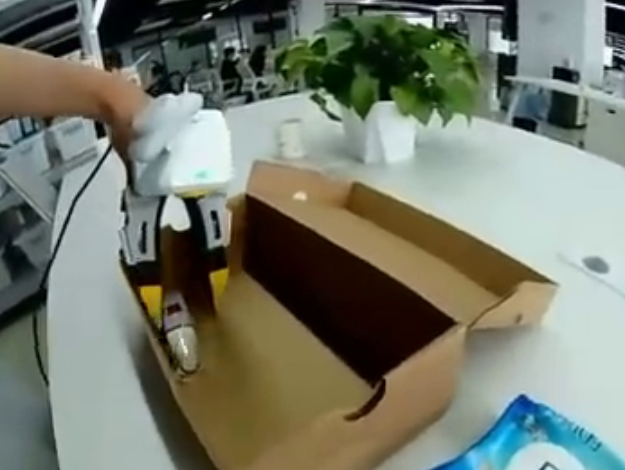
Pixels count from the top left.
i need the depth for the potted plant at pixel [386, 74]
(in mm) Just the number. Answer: 607
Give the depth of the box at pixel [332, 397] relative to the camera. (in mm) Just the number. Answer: 267
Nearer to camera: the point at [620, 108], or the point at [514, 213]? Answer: point at [514, 213]
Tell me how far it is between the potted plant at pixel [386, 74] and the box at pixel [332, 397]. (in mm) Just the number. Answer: 537
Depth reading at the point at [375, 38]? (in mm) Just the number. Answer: 584
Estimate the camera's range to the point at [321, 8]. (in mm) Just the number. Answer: 5990
